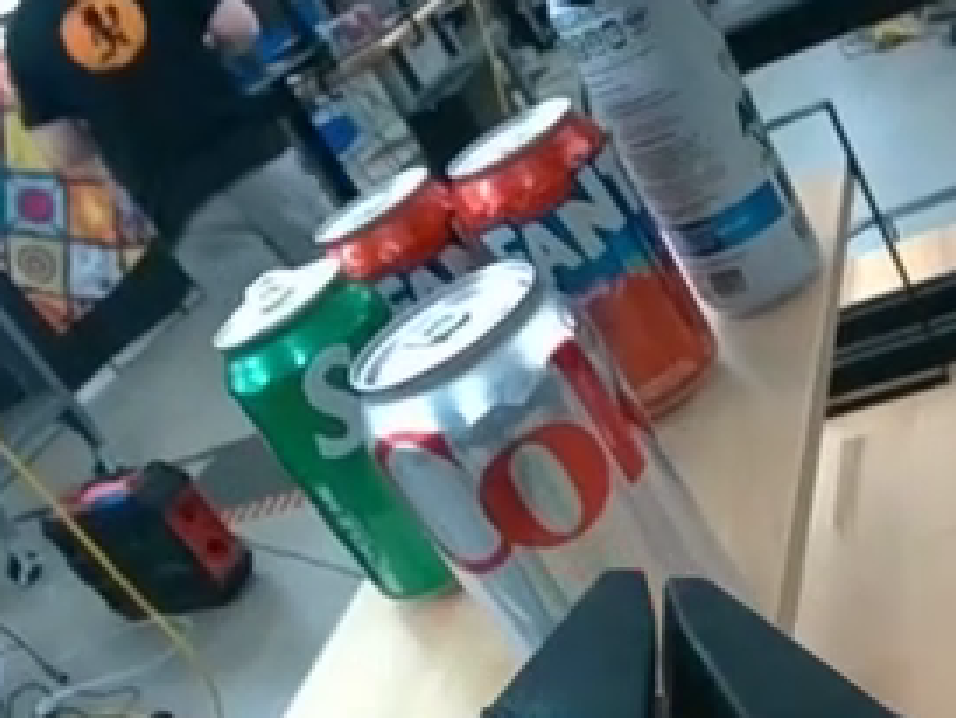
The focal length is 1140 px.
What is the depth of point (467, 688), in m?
0.373
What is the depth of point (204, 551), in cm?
292.1
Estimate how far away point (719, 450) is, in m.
0.415
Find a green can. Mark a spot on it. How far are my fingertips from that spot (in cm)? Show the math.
Where the fingertips would meet: at (658, 622), depth ≈ 11.0 cm
Green can: at (306, 320), depth ≈ 38.4 cm
Forward = object depth - fingertip depth = 38.4 - 11.0 = 27.4 cm
Right of the fingertips ≈ -9.3 cm
Down from the fingertips ≈ -5.4 cm
Total distance = sqrt(forward^2 + right^2 + down^2) = sqrt(27.4^2 + (-9.3)^2 + (-5.4)^2) = 29.4 cm
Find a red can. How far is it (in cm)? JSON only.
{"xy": [390, 236], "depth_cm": 44.4}
